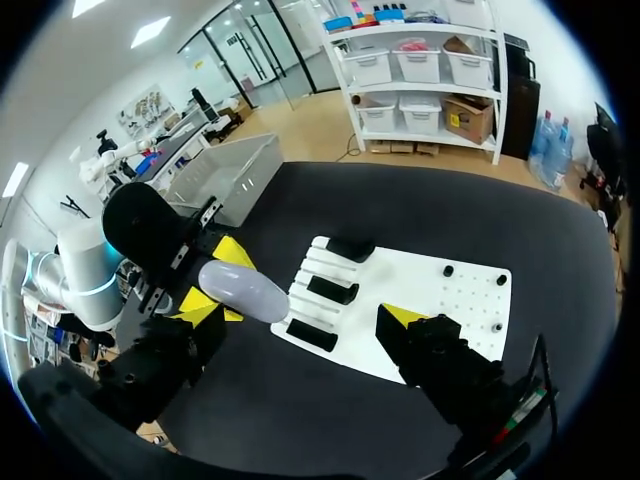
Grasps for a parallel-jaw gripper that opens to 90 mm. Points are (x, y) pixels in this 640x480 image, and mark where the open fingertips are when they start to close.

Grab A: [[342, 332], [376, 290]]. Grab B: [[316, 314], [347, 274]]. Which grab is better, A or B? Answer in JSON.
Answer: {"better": "B", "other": "slips"}

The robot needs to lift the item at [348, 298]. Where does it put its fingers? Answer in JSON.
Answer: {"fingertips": [[329, 309], [341, 279]]}

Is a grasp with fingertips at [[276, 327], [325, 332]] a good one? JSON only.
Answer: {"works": false, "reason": "finger_hits_object"}

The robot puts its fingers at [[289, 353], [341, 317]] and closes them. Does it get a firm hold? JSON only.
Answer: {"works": true}

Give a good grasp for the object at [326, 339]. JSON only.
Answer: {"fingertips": [[309, 352], [324, 321]]}

